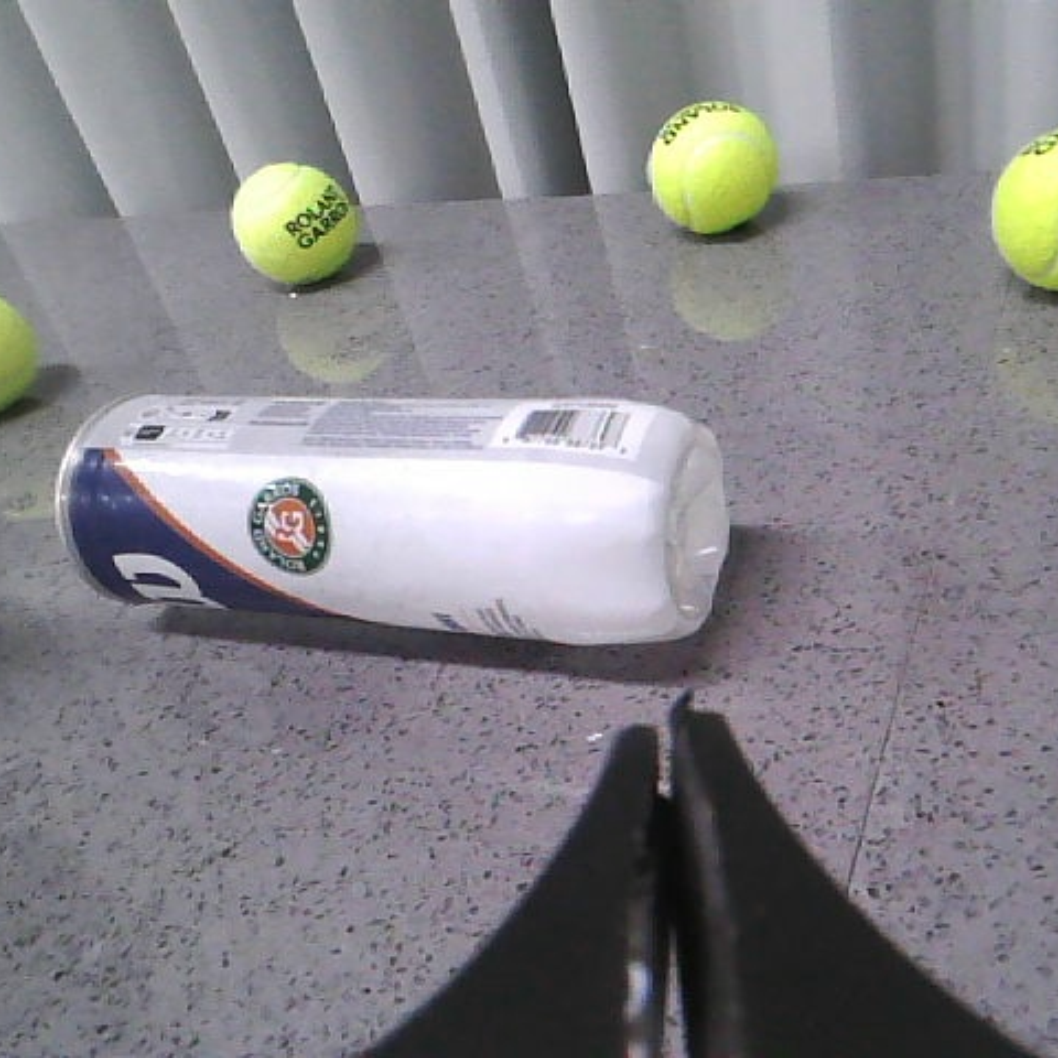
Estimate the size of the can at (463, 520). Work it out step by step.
Real size: about 21.2 cm
Opposite edges: (58, 516), (728, 523)
Size in pixels = sqrt((728 - 58)^2 + (523 - 516)^2) = 670 px
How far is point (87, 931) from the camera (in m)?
0.285
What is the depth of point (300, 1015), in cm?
25.3
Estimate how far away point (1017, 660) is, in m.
0.300
